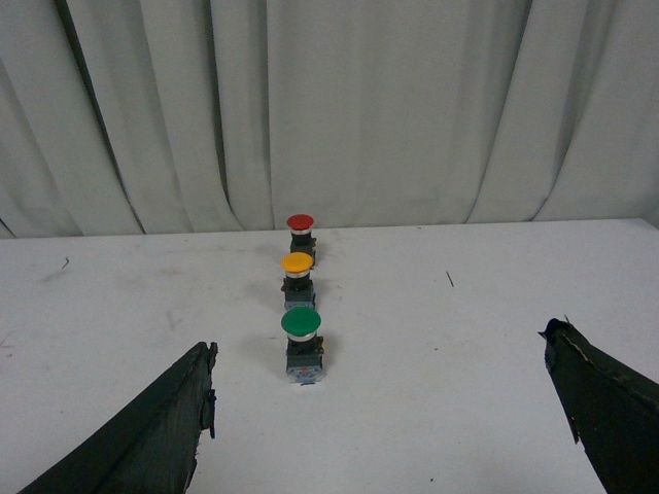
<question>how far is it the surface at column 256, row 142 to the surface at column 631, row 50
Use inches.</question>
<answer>around 20.7 inches</answer>
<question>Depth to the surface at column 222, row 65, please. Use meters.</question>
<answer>around 0.547 meters</answer>
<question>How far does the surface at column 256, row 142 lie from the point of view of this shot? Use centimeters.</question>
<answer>around 61.4 centimeters</answer>
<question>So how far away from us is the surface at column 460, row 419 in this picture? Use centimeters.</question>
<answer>around 38.5 centimeters</answer>
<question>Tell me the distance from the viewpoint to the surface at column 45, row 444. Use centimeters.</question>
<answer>around 37.8 centimeters</answer>
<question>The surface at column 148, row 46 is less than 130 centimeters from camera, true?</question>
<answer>yes</answer>
